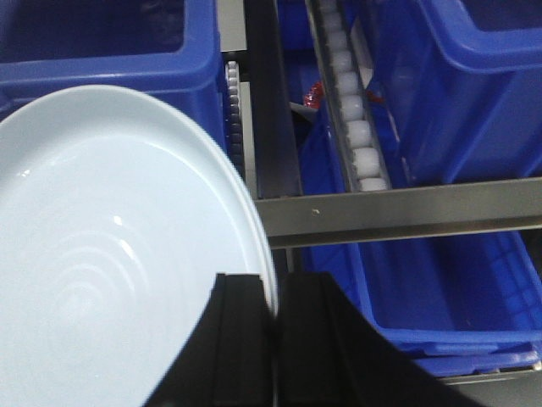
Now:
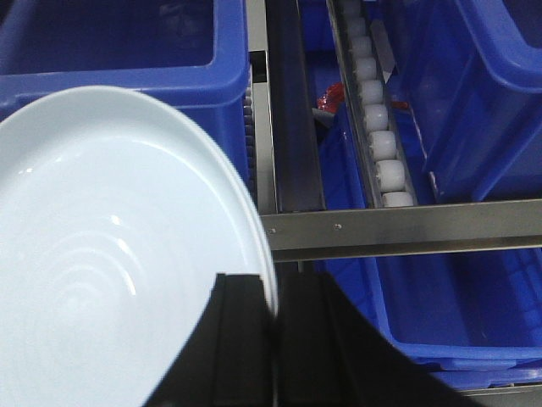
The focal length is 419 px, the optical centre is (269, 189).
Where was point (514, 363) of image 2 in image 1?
[495, 347]
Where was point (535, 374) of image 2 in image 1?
[518, 358]
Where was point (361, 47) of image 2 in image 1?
[337, 41]
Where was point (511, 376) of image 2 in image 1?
[495, 361]
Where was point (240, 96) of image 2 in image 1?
[212, 80]
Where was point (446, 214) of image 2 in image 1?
[418, 197]
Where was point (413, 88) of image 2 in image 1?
[386, 79]
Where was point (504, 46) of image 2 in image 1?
[457, 31]
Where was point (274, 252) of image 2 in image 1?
hidden
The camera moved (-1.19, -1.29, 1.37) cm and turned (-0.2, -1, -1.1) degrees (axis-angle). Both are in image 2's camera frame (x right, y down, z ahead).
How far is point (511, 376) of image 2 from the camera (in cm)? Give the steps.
In image 1: (495, 361)
Lens distortion: small
Corrected for the turn = (495, 361) rotated by (0.2, 1, 1.1) degrees = (501, 365)
Disparity in y = 365 - 376 = -11 px
Pixels from centre = 365 - 189 = 176 px
Depth = (focal length * move down - pixels from centre * move ahead) / disparity = (419 * (-1.29) - 176 * 1.37) / (-11) = (-540.51 - 241.12) / (-11) = -781.63 / (-11) = 71.1 cm
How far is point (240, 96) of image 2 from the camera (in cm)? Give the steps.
In image 1: (212, 80)
Lens distortion: small
Corrected for the turn = (212, 80) rotated by (0.2, 1, 1.1) degrees = (221, 78)
Disparity in x = 221 - 240 = -19 px
Pixels from centre = 221 - 269 = -48 px
Depth = (focal length * move right - pixels from centre * move ahead) / disparity = (419 * (-1.19) - (-48) * 1.37) / (-19) = (-498.61 - (-65.76)) / (-19) = -432.85 / (-19) = 22.8 cm
